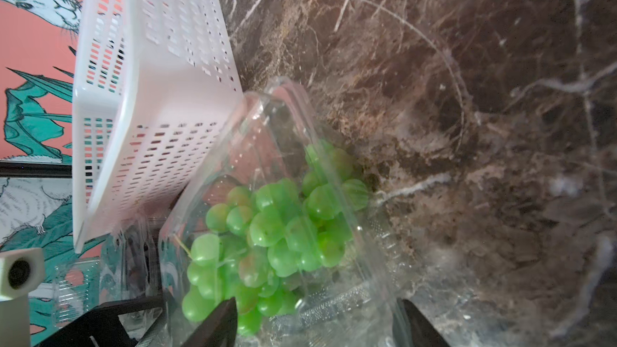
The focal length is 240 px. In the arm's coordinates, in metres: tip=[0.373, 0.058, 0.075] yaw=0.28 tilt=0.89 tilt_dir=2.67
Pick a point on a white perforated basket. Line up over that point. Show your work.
White perforated basket: pixel (153, 67)
Going straight down, the gripper lands at: (383, 275)
Gap right in the image ≈ -0.099 m
Gap up in the image ≈ 0.116 m
Image right, in the arm's axes = (cos(yaw), sin(yaw)) = (cos(0.28), sin(0.28)) = (0.961, 0.276)
Image up, in the arm's axes = (-sin(yaw), cos(yaw)) = (-0.276, 0.961)
Move = gap right × image right + gap up × image up = -0.099 × (0.961, 0.276) + 0.116 × (-0.276, 0.961) = (-0.127, 0.084) m
New position = tip + move = (0.373, 0.058) + (-0.127, 0.084) = (0.246, 0.142) m
Distance to move = √((-0.127)² + 0.084²) = 0.152 m
Lined up before moving (within 0.02 m)? 0.152 ≥ 0.02, so no
